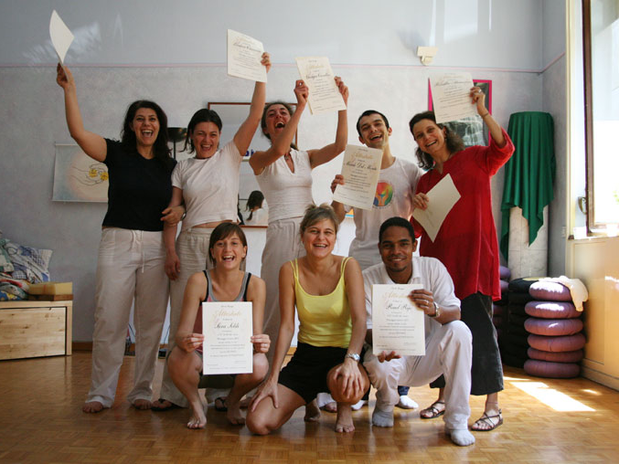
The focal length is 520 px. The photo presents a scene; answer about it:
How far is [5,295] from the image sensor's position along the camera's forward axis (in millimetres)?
4380

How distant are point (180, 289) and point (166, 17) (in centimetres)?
340

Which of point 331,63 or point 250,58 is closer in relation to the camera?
point 250,58

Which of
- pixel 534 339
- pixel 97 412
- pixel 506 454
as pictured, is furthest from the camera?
pixel 534 339

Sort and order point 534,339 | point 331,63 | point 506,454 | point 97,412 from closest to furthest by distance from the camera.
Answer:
point 506,454
point 97,412
point 534,339
point 331,63

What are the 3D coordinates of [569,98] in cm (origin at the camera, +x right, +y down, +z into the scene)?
(214, -110, 429)

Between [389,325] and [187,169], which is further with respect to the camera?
[187,169]

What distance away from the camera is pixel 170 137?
16.3 feet

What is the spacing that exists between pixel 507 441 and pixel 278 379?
1.03 meters

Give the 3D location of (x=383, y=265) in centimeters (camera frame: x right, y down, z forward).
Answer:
(35, 16, 247)

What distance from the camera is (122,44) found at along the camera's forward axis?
502 cm

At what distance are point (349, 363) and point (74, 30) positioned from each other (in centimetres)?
449

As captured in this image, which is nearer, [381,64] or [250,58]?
[250,58]

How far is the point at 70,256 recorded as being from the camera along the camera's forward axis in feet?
16.3

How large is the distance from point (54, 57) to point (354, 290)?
430 cm

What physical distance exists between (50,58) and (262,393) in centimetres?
435

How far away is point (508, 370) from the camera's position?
160 inches

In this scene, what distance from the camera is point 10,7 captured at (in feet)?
16.7

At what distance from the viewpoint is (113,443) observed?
215 centimetres

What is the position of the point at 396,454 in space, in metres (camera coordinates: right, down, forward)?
(0.34, 0.88, 2.06)

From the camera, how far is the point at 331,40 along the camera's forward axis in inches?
196

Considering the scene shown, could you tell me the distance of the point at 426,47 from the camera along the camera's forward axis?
193 inches

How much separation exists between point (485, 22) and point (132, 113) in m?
3.72
